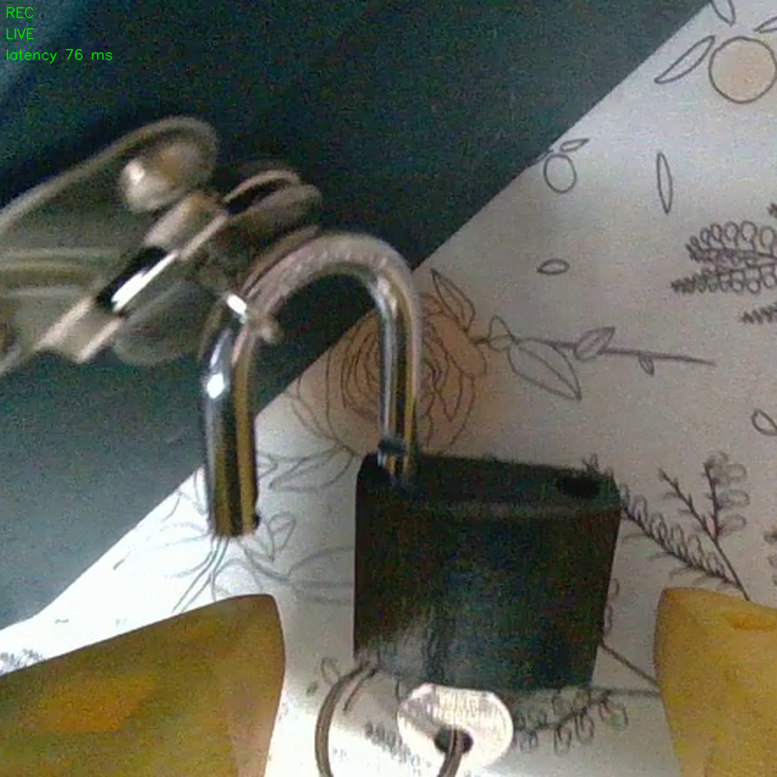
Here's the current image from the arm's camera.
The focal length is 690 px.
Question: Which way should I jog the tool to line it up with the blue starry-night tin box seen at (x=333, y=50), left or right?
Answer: left

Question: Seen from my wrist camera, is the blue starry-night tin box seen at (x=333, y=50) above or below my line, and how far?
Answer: up by 7 cm

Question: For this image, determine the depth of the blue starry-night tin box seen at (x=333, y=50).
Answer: 6 cm

